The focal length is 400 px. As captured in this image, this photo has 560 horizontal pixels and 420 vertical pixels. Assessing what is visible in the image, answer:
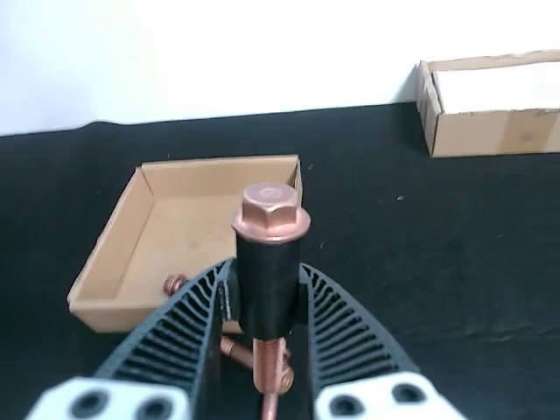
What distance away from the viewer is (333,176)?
38.8 cm

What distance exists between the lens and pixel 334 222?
34.8 centimetres

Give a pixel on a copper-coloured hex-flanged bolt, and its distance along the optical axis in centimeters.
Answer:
(272,214), 10.6 centimeters

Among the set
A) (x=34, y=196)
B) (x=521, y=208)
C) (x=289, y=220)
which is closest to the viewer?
(x=289, y=220)

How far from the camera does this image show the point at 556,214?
314mm

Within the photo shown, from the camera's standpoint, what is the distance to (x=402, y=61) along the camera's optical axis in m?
0.422

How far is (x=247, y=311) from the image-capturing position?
123 millimetres

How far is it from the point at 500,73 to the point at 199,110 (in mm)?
329

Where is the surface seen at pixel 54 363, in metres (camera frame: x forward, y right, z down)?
(0.301, -0.166, 0.121)

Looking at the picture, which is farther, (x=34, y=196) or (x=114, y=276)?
(x=34, y=196)

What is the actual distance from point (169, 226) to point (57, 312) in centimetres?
11.5

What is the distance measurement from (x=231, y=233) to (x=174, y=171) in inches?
3.28

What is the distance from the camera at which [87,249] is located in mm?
372

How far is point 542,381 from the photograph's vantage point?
0.235 m

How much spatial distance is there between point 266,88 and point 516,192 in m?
0.275

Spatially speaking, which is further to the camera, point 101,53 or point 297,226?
point 101,53

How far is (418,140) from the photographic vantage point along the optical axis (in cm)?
40.3

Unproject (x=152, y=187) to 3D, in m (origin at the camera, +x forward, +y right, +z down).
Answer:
(0.392, -0.121, -0.016)

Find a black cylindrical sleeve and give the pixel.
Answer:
[263, 280]
